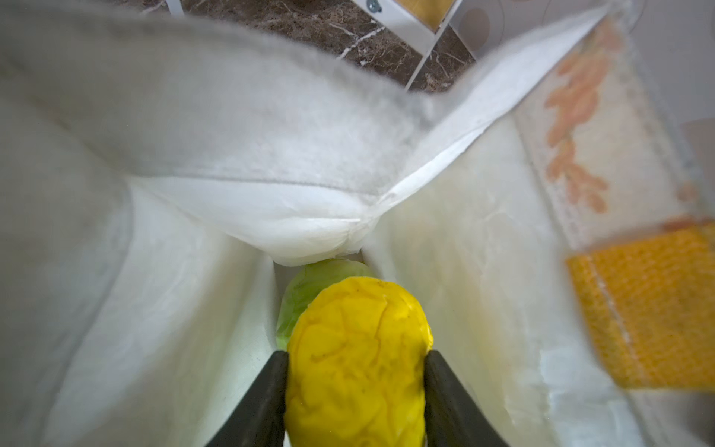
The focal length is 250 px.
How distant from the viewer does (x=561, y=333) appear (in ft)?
0.28

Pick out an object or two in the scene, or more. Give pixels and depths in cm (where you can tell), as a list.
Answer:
- yellow knobbly fruit (358, 371): 7.9 cm
- cabbage (309, 290)

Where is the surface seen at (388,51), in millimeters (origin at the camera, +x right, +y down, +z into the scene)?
(48, -226, 348)

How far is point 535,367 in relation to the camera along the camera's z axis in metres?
0.09

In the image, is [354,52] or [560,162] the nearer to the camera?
[560,162]

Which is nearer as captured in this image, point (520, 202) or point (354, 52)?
point (520, 202)

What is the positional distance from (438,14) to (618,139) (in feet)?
0.37

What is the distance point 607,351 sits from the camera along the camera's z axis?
0.253 ft

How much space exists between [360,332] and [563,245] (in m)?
0.07

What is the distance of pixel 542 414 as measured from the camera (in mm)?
93

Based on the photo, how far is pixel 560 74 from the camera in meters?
0.07

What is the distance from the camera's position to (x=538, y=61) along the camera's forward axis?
65 mm

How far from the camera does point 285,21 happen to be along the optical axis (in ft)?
1.03

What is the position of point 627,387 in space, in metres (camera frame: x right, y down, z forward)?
(0.083, 0.046, 0.076)

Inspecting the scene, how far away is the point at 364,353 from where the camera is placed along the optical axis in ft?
0.27

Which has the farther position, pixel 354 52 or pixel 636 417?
pixel 354 52

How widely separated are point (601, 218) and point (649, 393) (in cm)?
4.9

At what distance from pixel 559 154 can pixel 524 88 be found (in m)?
0.02
